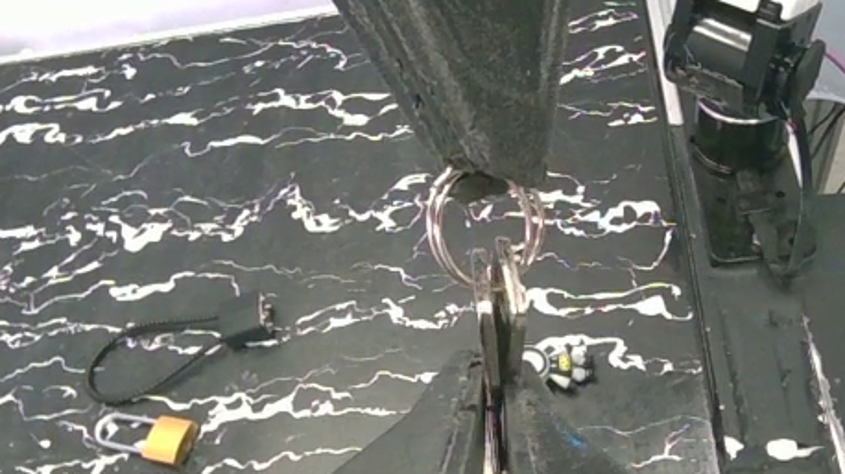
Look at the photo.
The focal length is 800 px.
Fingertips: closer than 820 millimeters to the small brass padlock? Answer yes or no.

Yes.

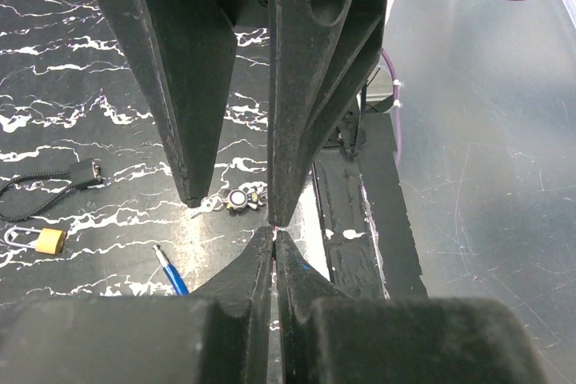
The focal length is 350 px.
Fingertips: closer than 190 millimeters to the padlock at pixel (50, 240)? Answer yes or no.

No.

